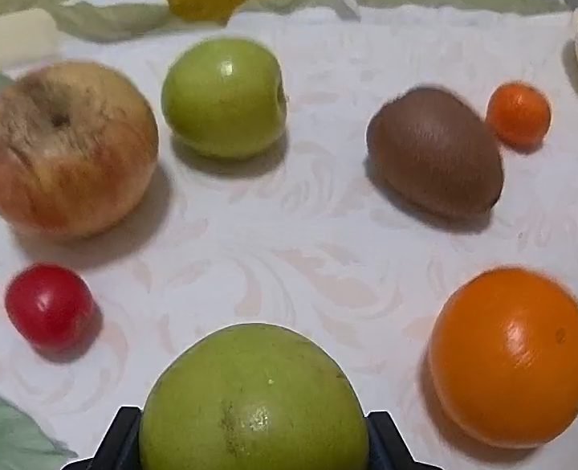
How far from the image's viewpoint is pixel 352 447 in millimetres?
94

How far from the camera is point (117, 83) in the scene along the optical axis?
0.563 ft

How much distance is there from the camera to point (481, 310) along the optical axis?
0.14 meters

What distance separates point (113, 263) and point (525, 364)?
5.97 inches

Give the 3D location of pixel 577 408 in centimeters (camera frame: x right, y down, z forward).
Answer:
(9.1, 5.1, 12.8)

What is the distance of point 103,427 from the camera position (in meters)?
0.15

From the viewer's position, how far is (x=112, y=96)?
16.6cm

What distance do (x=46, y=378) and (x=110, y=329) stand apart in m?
0.03

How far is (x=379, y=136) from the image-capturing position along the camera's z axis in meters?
0.20

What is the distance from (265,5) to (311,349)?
0.57 metres

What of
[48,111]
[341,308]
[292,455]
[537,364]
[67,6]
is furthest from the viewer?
[67,6]

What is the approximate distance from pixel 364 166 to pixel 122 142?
0.11 meters

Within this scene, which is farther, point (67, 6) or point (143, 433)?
point (67, 6)

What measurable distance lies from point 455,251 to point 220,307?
0.10 m

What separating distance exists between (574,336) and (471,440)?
0.175 ft

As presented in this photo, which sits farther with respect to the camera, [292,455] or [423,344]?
[423,344]

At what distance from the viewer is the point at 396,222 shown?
8.21 inches

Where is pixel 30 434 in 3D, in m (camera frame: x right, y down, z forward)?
(-0.089, 0.067, 0.143)

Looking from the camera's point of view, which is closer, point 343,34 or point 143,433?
point 143,433

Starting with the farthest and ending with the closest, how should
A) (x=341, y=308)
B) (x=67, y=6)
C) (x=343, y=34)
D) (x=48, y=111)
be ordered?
(x=67, y=6) > (x=343, y=34) > (x=341, y=308) > (x=48, y=111)

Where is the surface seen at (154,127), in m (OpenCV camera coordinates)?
(-0.051, -0.042, 0.182)

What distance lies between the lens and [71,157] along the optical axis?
15.2cm

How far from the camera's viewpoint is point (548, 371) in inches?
4.87
